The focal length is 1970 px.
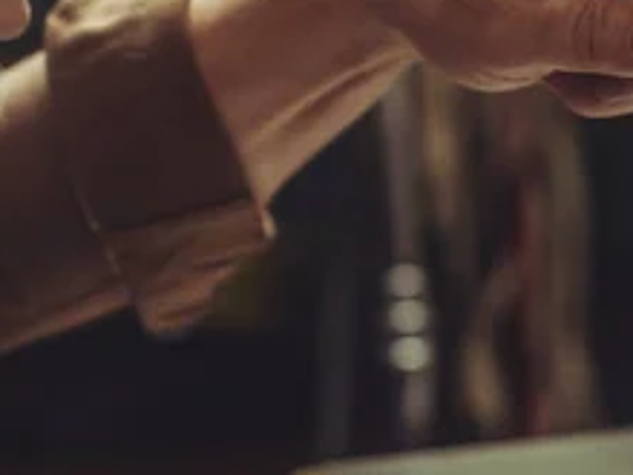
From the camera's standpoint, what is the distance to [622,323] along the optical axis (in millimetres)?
1252

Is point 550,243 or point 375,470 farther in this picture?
point 550,243

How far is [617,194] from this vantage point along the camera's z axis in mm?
1157

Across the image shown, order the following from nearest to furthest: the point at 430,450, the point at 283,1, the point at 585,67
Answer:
the point at 585,67
the point at 283,1
the point at 430,450

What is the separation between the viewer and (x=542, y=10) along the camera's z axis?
83 cm

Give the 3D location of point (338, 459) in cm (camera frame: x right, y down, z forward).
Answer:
(1, 15, 131)

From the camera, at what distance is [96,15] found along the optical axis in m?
1.02

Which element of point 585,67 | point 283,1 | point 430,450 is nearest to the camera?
point 585,67

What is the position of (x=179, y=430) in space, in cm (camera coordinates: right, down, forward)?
(-10, 14, 142)

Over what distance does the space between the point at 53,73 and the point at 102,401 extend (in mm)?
481

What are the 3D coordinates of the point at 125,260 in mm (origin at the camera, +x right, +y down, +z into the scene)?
(-101, 12, 1040)

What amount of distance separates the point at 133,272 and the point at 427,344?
0.45 metres

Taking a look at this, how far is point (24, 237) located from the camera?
1.02 metres

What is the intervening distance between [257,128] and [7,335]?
18cm

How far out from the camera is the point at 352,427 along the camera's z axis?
143 centimetres

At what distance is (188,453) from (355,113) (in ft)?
1.45

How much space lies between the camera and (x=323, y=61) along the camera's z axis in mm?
999

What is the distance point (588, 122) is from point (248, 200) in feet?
0.64

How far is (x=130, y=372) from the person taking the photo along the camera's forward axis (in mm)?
1431

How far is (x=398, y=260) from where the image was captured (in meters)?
1.45

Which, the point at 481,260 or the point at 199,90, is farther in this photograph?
the point at 481,260

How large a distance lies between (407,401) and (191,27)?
1.72 feet
